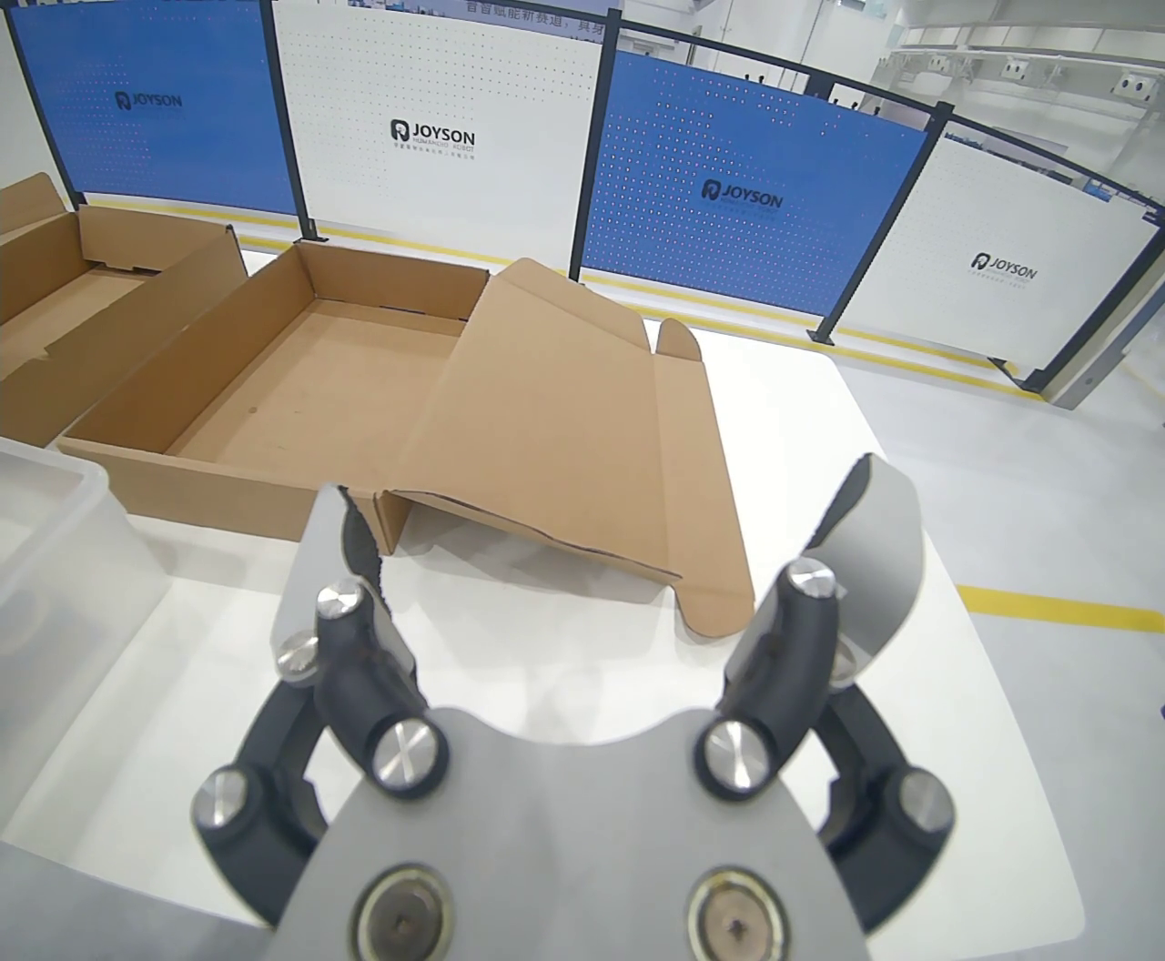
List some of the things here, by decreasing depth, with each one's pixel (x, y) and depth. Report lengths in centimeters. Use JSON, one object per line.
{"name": "white partition panel", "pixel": [987, 254], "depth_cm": 205.0}
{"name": "blue partition panel", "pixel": [712, 182], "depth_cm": 202.2}
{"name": "white partition panel", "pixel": [456, 135], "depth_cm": 198.6}
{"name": "open brown cardboard box", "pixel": [525, 400], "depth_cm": 35.6}

